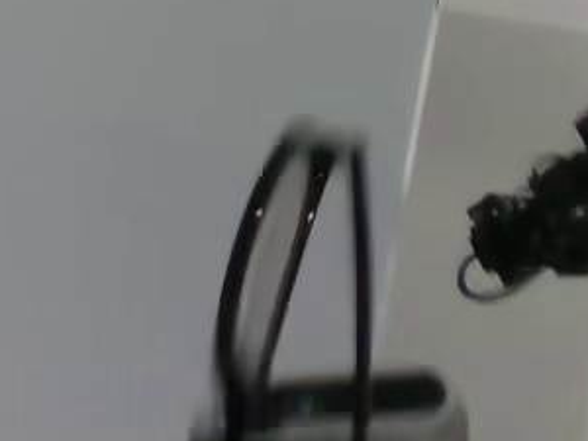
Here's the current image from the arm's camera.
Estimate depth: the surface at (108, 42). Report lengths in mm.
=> 911 millimeters
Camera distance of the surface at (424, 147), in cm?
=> 189.0 centimeters
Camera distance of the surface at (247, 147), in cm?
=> 87.6 centimeters
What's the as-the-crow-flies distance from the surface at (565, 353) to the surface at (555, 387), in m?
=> 0.057 meters
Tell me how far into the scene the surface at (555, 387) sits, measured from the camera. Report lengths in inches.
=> 67.3 inches
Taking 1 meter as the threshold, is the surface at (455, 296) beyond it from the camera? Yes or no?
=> yes
